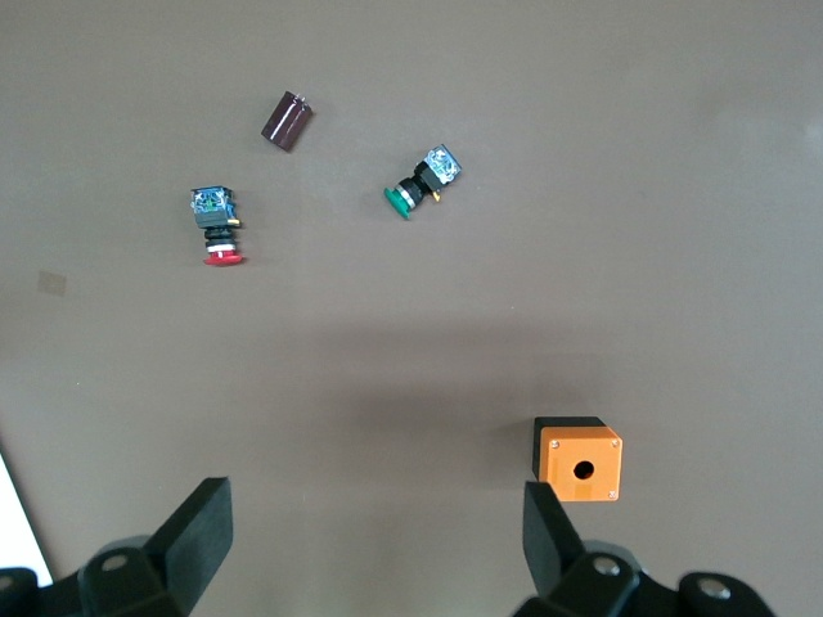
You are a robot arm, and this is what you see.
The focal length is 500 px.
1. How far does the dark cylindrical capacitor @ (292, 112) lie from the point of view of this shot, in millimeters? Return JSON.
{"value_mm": 500}
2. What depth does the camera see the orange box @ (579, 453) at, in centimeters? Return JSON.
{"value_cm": 51.9}
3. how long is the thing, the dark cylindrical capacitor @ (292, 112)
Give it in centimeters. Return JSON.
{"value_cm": 5.3}
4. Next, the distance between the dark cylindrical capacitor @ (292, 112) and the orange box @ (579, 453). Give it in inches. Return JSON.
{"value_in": 18.0}
